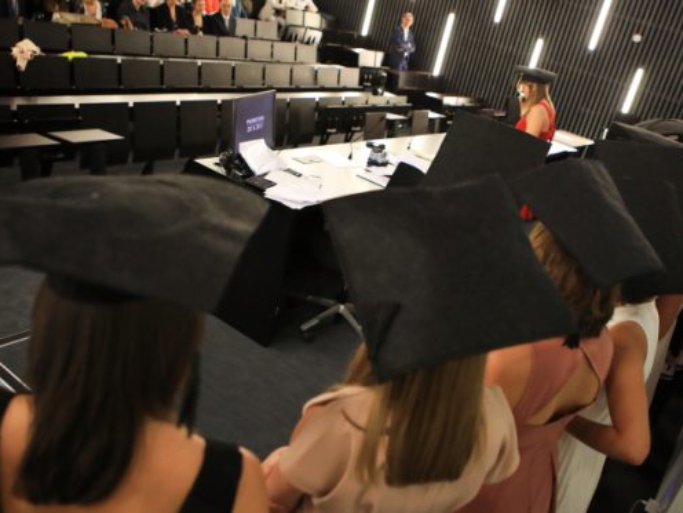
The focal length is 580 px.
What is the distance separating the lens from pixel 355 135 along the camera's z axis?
8.18 metres

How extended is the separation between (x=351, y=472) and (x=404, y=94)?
33.6 feet

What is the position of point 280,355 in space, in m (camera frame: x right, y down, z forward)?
(-0.38, 0.61, 3.58)

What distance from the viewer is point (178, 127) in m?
5.91

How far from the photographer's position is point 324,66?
8.98 metres

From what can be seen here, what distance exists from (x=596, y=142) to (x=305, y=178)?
2.02m

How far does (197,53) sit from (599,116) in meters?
7.27

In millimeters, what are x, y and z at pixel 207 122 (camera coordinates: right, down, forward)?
(-1418, -1419, 6120)

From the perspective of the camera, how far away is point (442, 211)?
102 cm

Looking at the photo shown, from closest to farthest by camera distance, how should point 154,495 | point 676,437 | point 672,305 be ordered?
point 154,495 < point 672,305 < point 676,437

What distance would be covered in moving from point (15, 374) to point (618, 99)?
1078cm

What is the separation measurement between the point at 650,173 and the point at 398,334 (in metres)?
1.71

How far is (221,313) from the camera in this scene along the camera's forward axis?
12.5ft

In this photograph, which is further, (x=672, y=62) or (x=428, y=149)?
(x=672, y=62)

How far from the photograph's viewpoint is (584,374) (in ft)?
4.77

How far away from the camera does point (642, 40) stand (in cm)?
1004

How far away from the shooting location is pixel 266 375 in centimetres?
336

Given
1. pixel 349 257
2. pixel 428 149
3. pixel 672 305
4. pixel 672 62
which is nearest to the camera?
pixel 349 257

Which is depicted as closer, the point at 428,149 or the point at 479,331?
the point at 479,331

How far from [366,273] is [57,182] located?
19.0 inches

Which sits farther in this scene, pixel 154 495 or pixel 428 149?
pixel 428 149

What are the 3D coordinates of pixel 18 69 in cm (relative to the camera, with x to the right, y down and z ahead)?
(-315, -182, 566)

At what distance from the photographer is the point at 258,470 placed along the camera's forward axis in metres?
0.89
